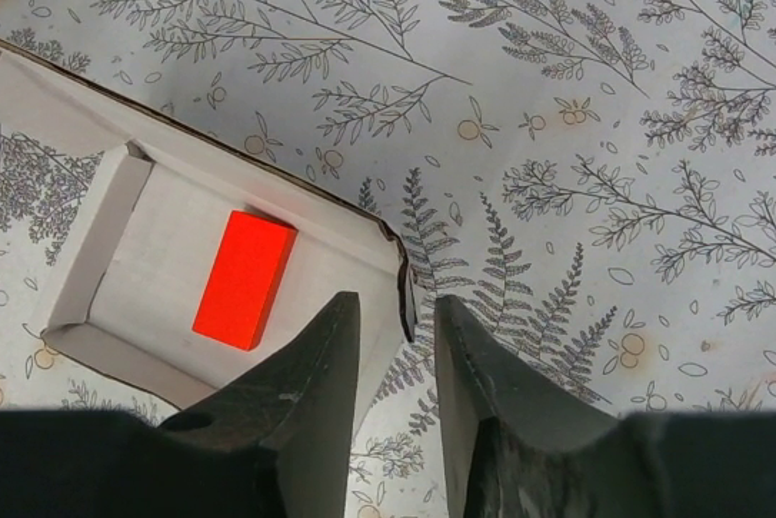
In comparison with the red block at (256, 243), is the paper box at (122, 291) positioned left or right in the photo?
left
is the red block at (256, 243) narrow enough for a gripper opening of 70 mm? Reply YES or NO.
YES
